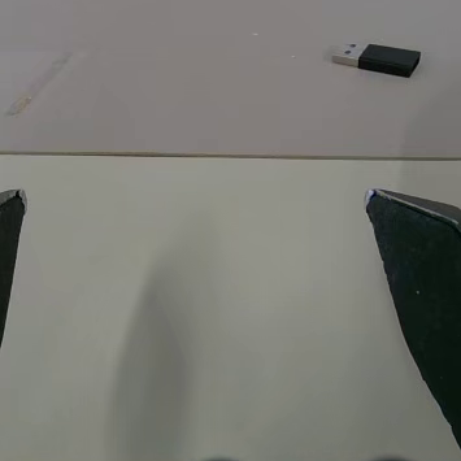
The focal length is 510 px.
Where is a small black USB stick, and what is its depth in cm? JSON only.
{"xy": [377, 57], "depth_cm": 22.7}
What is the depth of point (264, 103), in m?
0.230
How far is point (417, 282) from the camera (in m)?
0.085
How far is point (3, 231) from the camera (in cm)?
9.0
